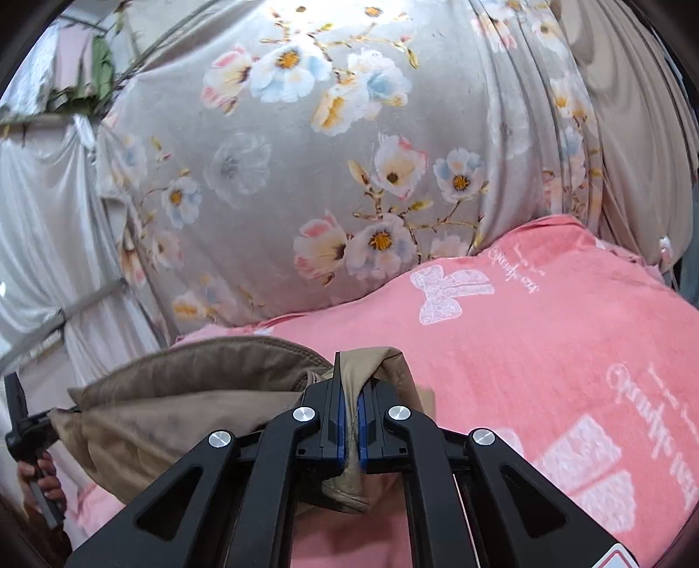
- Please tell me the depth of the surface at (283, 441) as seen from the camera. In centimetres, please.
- 6.6 centimetres.
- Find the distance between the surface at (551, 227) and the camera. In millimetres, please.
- 658 millimetres.
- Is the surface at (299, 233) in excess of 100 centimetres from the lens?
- No.
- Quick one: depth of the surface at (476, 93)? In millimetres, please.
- 560 millimetres.
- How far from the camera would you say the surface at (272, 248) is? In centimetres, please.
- 77.8 centimetres.
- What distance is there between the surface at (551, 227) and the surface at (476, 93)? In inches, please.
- 18.2 inches.
